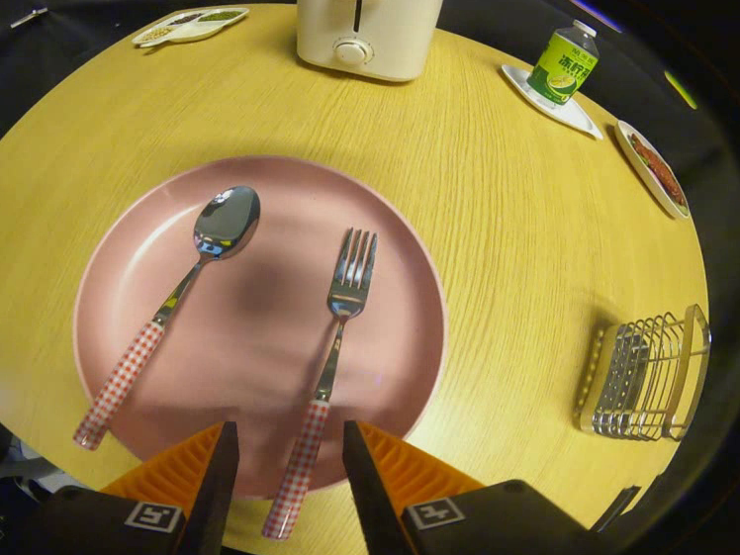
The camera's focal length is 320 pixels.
point x=527, y=224 distance from lens = 23.1 centimetres.
further back: point x=357, y=457 or point x=341, y=147 = Point x=341, y=147.
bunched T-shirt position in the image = Not in view.
pink plate in frame = Yes.
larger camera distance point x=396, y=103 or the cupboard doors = Not visible.
